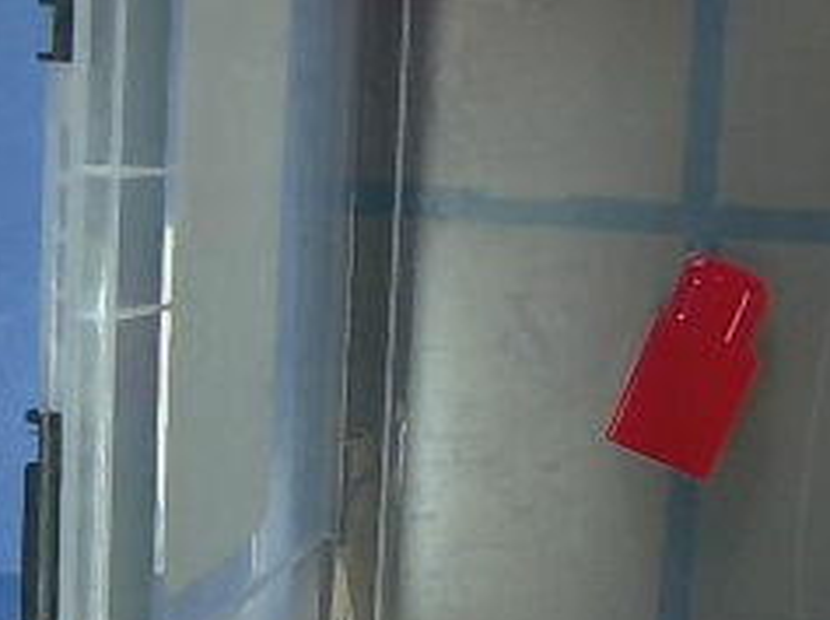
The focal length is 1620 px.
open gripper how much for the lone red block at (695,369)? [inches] 1.3
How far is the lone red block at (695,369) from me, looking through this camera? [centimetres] 44.7
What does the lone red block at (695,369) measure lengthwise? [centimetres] 6.0
